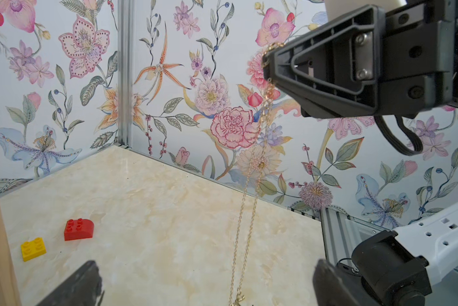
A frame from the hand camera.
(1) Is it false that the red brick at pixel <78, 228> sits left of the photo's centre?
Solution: no
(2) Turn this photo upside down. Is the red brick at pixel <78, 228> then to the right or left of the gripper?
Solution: right
